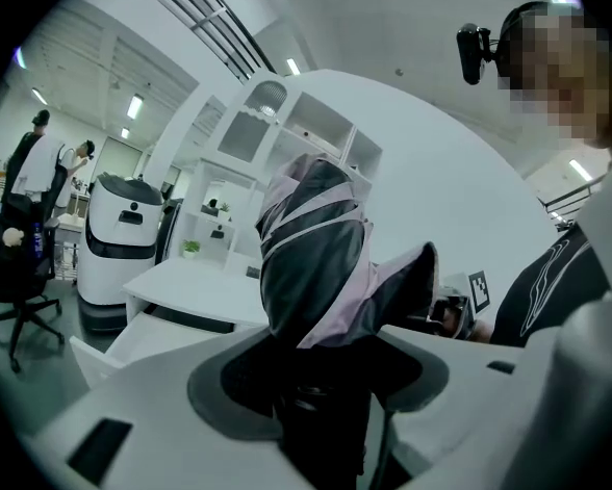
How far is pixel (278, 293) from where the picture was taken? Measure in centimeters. The z-distance from the camera to pixel (278, 293) is 8.5 centimeters.
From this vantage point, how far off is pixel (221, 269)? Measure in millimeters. The distance from the camera to pixel (221, 269) is 785 millimeters.
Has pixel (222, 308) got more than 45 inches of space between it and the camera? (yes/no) no
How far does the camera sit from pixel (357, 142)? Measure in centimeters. From the viewpoint of this photo, pixel (357, 142) is 99.6 centimeters away.
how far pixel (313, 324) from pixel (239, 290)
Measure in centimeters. A string stretched from pixel (313, 324) to pixel (239, 290) would measure 66.9 centimeters.
